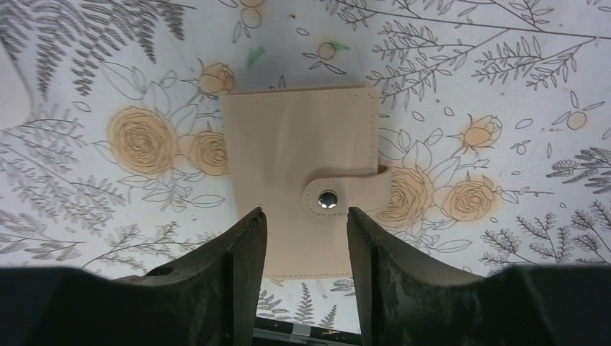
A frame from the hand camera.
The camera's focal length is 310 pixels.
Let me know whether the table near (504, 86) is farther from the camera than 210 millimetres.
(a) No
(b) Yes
a
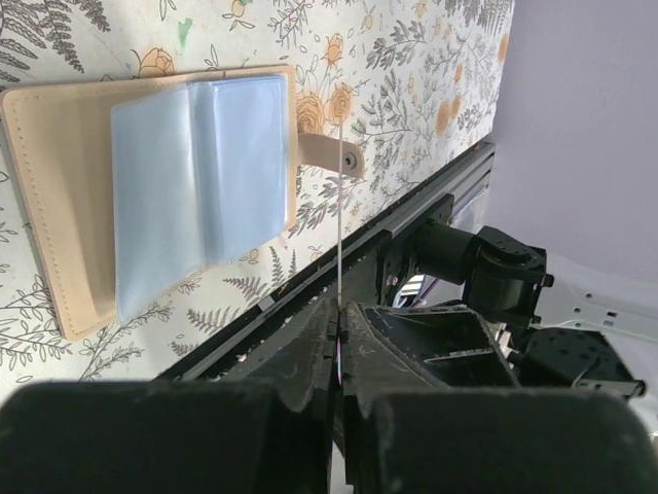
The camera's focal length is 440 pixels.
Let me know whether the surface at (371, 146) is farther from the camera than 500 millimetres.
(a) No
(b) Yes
a
